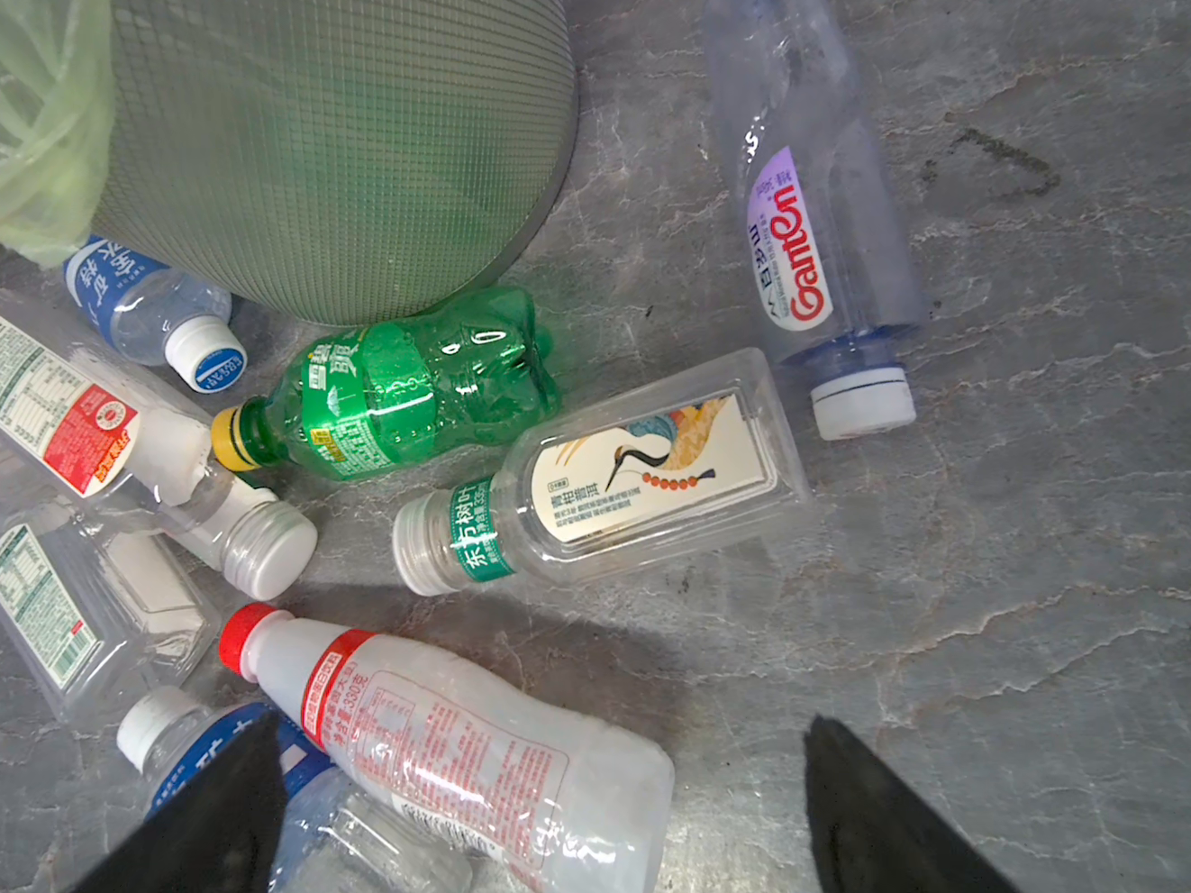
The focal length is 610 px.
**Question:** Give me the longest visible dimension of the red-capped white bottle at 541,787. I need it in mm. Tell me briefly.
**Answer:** Estimated 201 mm.

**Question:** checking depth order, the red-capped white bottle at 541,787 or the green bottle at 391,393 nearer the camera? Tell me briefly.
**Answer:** the red-capped white bottle

